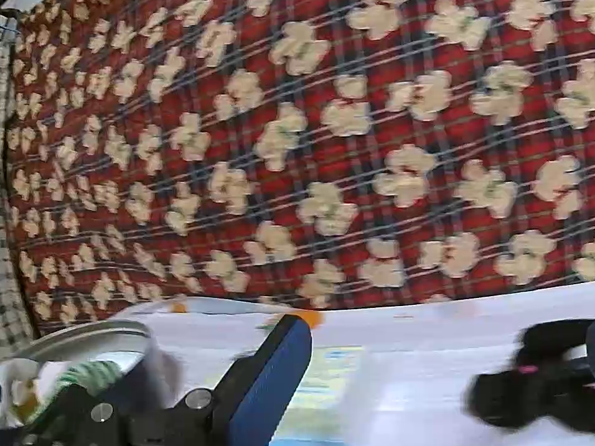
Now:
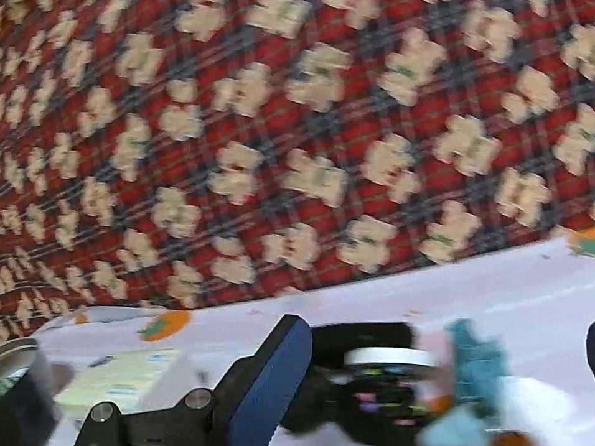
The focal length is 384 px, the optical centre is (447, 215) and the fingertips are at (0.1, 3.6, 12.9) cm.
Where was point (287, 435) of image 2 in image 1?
[495, 430]
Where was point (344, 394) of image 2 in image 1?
[574, 386]
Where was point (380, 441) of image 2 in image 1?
out of view
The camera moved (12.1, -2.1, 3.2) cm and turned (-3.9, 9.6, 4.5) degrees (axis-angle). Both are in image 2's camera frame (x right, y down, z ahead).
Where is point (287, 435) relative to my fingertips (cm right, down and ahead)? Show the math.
Match in image 1: (495, 430)
Lens distortion: too large to triangulate
Depth ≈ 22.3 cm
Right of the camera ≈ -11.4 cm
Down from the camera ≈ 15.7 cm
From the fingertips = (right, down, depth) - fingertips = (-11.4, 15.7, 22.3) - (0.1, 3.6, 12.9) = (-11.5, 12.1, 9.4) cm
Would the fingertips close on that exact spot? no
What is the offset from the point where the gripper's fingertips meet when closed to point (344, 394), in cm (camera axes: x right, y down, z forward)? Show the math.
Match in image 1: (574, 386)
Lens distortion: too large to triangulate
Depth ≈ 22.0 cm
Right of the camera ≈ -6.6 cm
Down from the camera ≈ 11.5 cm
From the fingertips = (right, down, depth) - fingertips = (-6.6, 11.5, 22.0) - (0.1, 3.6, 12.9) = (-6.7, 7.9, 9.1) cm
Would the fingertips close on that exact spot? no
